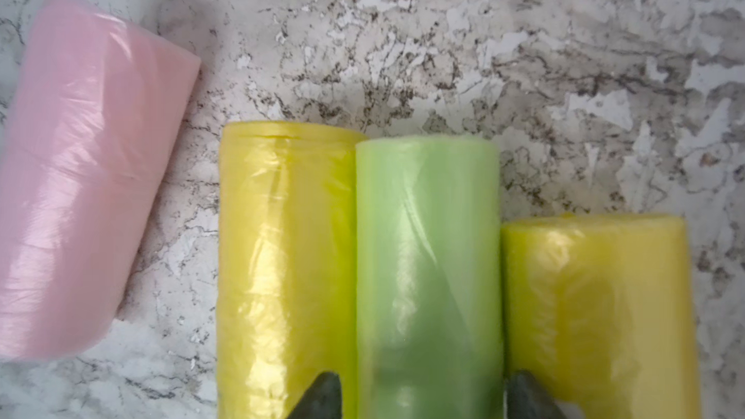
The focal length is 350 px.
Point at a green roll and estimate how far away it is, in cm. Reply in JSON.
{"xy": [431, 350], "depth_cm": 8.9}
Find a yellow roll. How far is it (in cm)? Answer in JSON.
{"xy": [599, 307], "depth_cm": 8.7}
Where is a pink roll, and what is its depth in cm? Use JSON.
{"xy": [105, 82], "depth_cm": 12.3}
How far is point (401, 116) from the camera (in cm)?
14.1
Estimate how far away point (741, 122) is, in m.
0.115
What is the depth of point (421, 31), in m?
0.139
